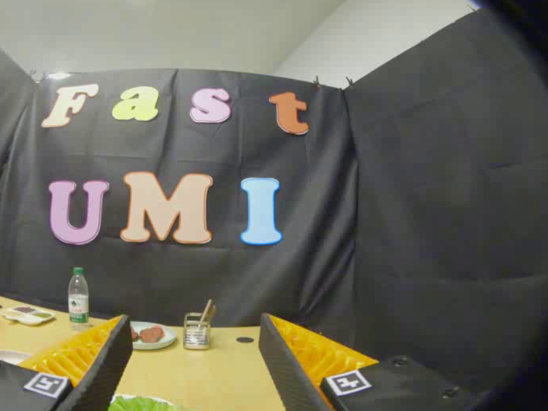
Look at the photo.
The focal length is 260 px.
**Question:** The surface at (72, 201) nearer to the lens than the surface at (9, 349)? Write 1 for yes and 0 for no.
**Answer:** 0

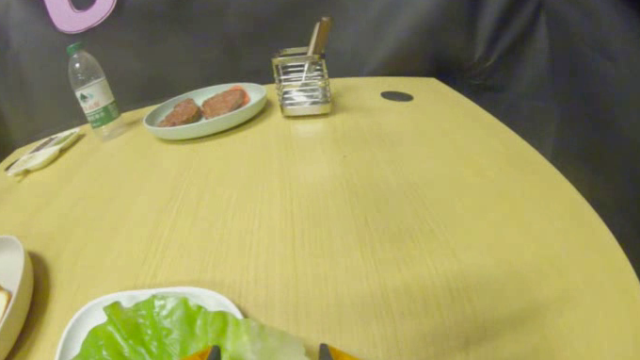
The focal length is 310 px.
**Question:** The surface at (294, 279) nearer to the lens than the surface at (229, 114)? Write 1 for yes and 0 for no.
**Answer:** 1

